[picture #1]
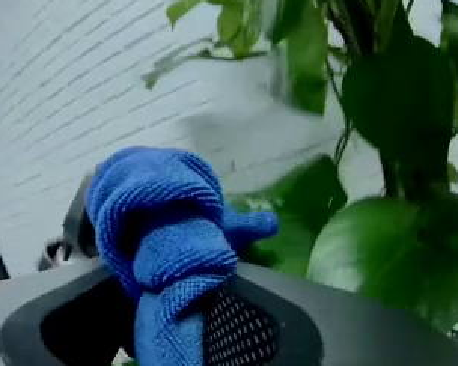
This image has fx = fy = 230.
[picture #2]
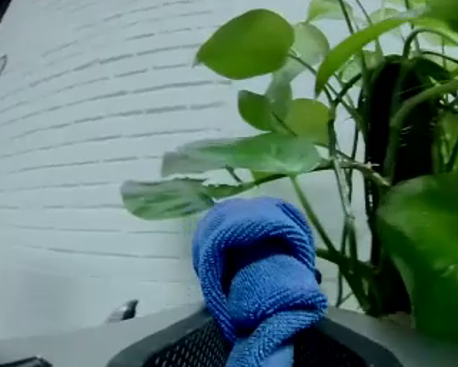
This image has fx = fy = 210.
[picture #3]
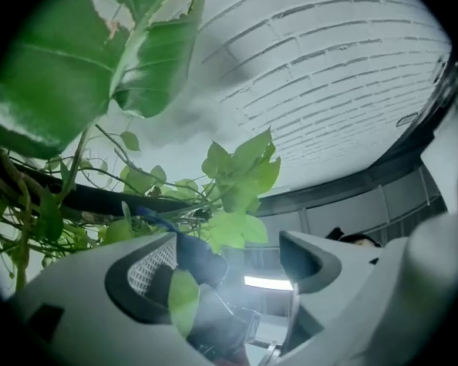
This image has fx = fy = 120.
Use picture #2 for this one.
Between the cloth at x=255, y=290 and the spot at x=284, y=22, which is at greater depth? I'd go with the spot at x=284, y=22.
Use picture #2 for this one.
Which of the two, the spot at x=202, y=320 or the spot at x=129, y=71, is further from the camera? I'd go with the spot at x=129, y=71.
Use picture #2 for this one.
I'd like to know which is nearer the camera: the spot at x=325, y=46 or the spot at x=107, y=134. The spot at x=325, y=46, by the look of it.
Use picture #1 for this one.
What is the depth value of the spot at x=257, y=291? I'd estimate 0.080 m.
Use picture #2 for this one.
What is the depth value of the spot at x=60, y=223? Depth: 0.604 m.
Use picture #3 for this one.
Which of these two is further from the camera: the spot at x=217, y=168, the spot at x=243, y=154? Farther: the spot at x=217, y=168
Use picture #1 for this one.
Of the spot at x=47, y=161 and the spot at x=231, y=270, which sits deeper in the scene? the spot at x=47, y=161
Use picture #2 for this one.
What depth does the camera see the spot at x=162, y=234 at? About 0.555 m from the camera.
